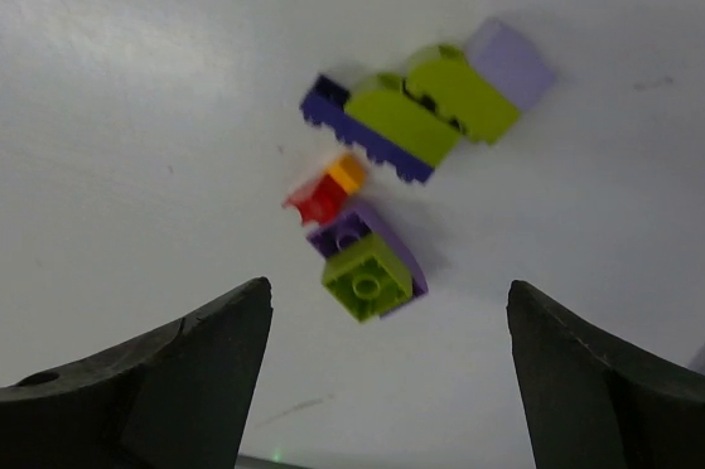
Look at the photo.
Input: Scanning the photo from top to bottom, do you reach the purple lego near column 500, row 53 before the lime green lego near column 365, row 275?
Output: yes
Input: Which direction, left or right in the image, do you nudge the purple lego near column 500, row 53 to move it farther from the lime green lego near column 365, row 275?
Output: right
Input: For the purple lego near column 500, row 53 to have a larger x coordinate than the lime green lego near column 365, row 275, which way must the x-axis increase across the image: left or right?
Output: right
